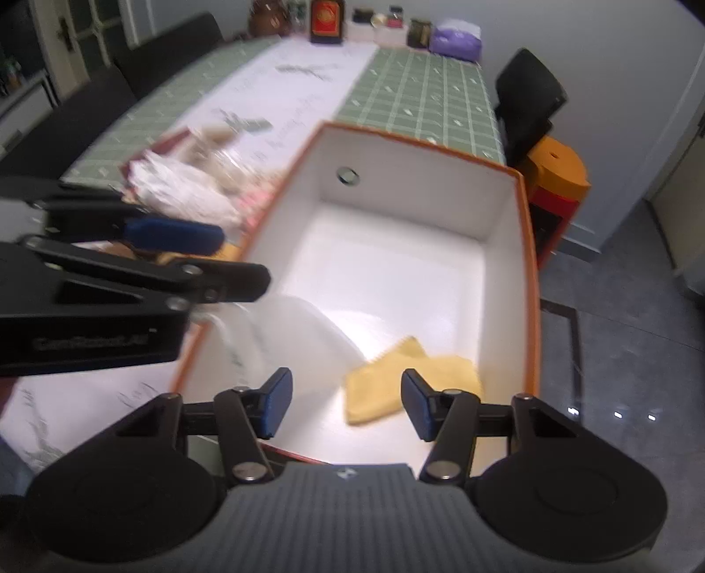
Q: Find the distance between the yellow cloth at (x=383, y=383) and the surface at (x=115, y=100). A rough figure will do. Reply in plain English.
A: The yellow cloth at (x=383, y=383) and the surface at (x=115, y=100) sit about 807 mm from each other.
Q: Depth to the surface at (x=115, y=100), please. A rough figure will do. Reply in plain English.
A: The surface at (x=115, y=100) appears at a camera distance of 513 mm.
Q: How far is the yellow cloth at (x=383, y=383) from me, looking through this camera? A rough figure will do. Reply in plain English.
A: The yellow cloth at (x=383, y=383) sits 287 mm from the camera.
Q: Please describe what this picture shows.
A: A black gripper with blue fingertips is positioned over an open white box with an orange rim, which holds a folded yellow item and sits on a table with a green and white covering, while part of another black gripper is visible at the left.
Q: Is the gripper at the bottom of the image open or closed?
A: It is open.
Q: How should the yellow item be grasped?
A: Pinch a raised fold gently.
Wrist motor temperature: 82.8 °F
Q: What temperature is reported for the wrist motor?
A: The wrist motor temperature is reported as 82.8 °F.
